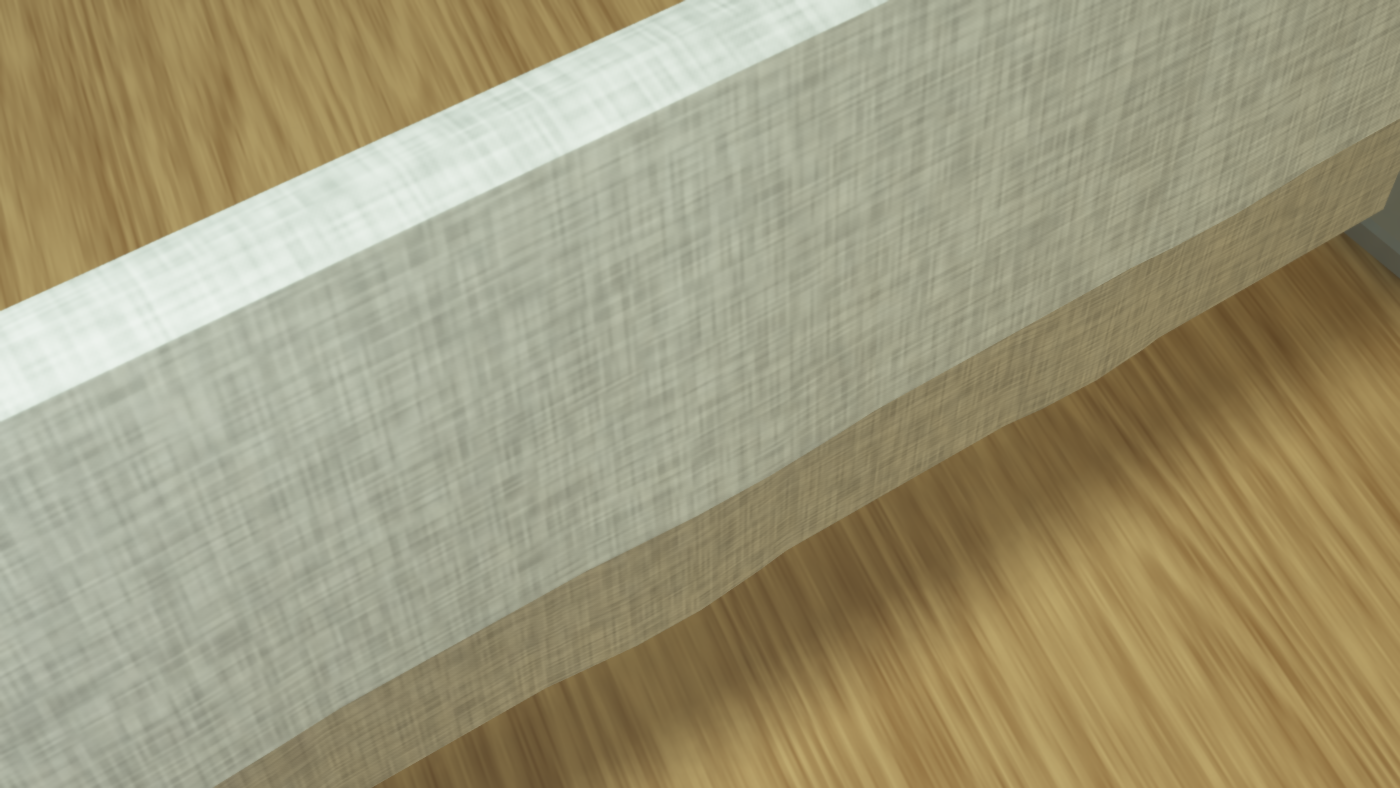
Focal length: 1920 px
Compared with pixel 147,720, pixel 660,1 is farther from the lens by 38 centimetres.
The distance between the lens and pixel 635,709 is 50 centimetres.
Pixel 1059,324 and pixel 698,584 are 10 centimetres apart.
